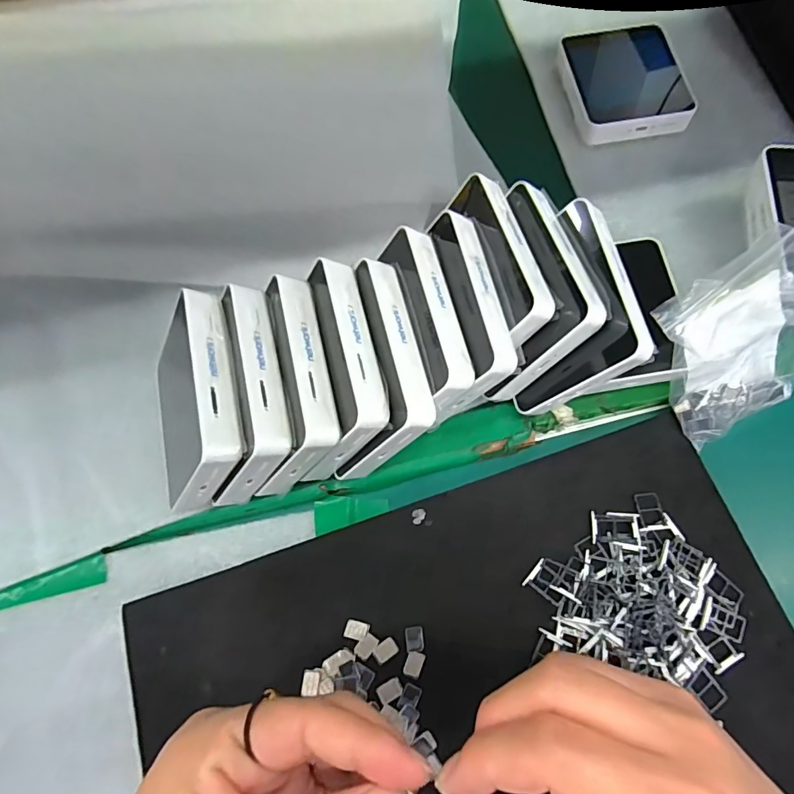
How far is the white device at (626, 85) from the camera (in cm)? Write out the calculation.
Edges: (566, 93), (683, 74)
Real span ≈ 9.1 cm
Apparent span = √((683 − 566)² + (93 − 74)²) = 119 px
Focal length ≈ 470 px
Distance = focal length × real span / apparent span = 470 × 9.1 / 119 = 35.9 cm
